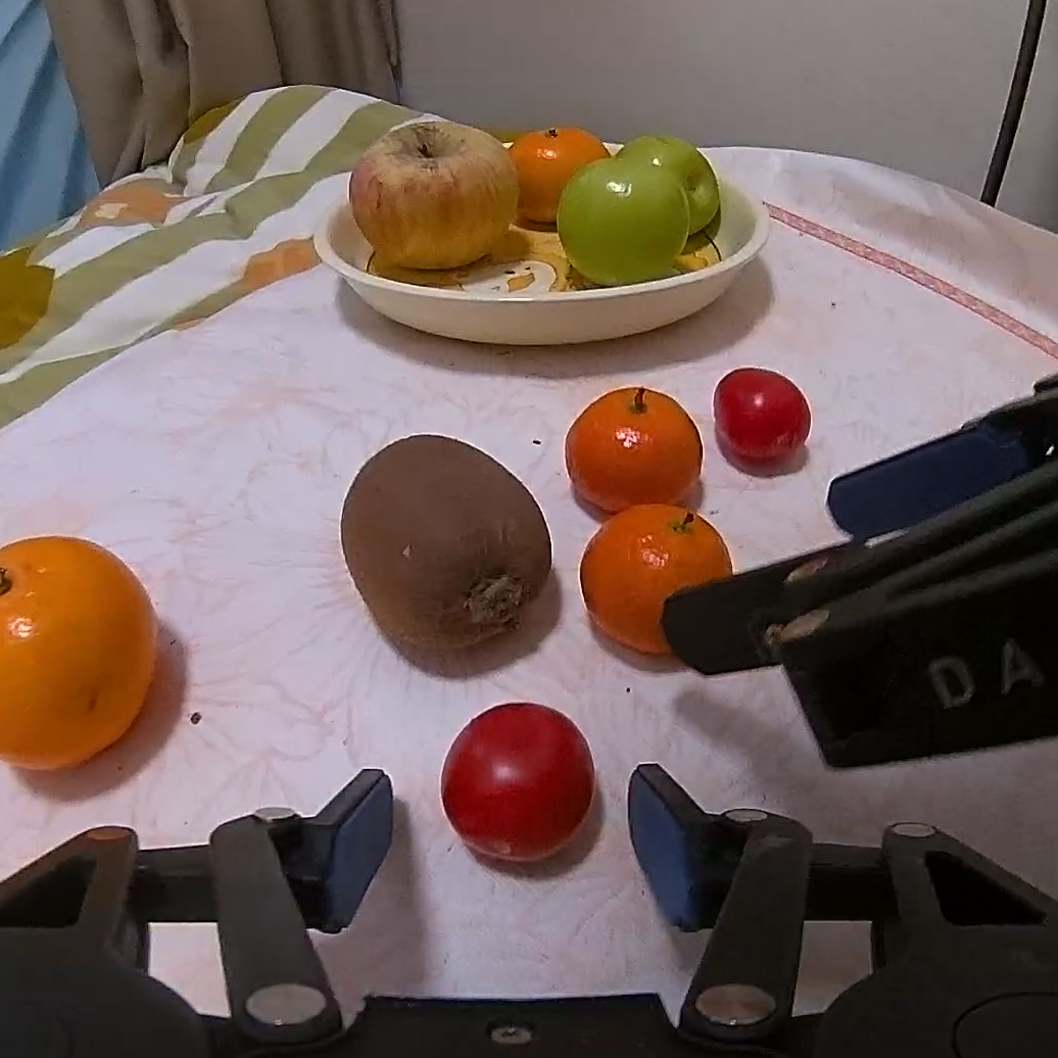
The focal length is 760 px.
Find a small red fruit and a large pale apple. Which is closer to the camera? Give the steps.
Small red fruit: at (516, 781), depth: about 14.4 cm
Large pale apple: at (436, 187), depth: about 27.2 cm
Comparison: 14.4 < 27.2
Answer: small red fruit
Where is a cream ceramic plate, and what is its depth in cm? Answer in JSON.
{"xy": [522, 297], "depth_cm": 24.0}
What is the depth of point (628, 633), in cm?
17.8
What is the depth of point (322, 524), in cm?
22.6
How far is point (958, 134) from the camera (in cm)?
66.0
